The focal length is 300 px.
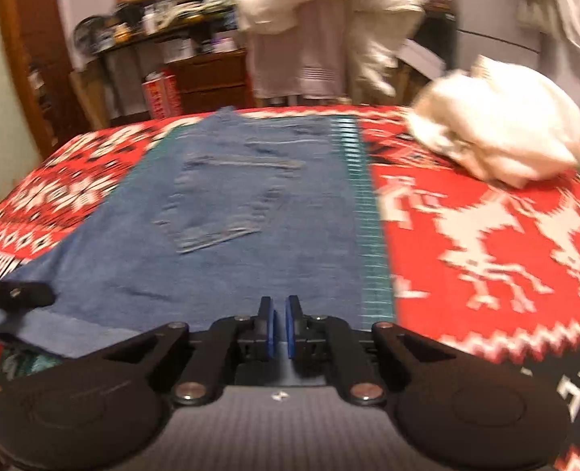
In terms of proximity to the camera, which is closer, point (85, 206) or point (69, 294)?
point (69, 294)

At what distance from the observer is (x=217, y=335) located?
8.2cm

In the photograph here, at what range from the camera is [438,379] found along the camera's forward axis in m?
0.055

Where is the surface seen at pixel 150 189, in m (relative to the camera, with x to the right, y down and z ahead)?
(-0.139, -0.046, 0.274)

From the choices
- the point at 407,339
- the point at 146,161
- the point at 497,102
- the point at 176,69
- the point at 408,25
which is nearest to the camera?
the point at 407,339

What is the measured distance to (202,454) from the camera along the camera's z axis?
38mm

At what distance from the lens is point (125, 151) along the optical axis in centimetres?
41.4

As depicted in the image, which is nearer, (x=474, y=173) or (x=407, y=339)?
(x=407, y=339)

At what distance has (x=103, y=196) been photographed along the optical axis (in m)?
0.313

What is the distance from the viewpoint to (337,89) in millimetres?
815

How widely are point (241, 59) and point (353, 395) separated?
1724 mm

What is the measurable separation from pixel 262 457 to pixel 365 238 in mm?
195

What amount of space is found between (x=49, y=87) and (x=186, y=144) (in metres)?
2.335

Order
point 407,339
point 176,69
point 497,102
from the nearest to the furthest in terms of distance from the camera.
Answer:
1. point 407,339
2. point 497,102
3. point 176,69

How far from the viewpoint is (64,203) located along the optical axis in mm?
316

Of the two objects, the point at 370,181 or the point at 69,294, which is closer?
the point at 69,294

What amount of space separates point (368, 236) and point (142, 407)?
20.0 centimetres

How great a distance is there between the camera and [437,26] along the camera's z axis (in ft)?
3.634

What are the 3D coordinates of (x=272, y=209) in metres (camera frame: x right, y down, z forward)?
(-0.014, -0.020, 0.232)

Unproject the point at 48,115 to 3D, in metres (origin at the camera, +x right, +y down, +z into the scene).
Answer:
(-1.711, -0.856, 1.480)

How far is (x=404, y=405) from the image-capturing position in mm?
49

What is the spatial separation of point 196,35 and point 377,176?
175.7cm

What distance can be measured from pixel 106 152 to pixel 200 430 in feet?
1.688
